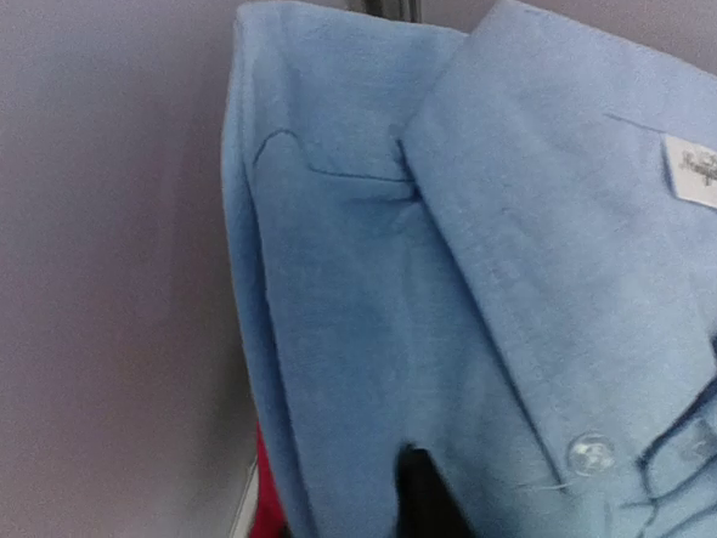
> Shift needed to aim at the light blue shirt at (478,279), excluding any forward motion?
Slide 2.3 centimetres right and 4.2 centimetres up.
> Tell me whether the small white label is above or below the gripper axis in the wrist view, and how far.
Approximately 7.0 centimetres up.
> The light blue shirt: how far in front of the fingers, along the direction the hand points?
2.1 centimetres in the pointing direction.
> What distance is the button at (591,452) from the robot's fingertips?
Roughly 5.2 centimetres.
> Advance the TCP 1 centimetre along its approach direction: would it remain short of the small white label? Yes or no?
yes
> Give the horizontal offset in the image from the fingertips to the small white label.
Maybe 9.1 centimetres right.
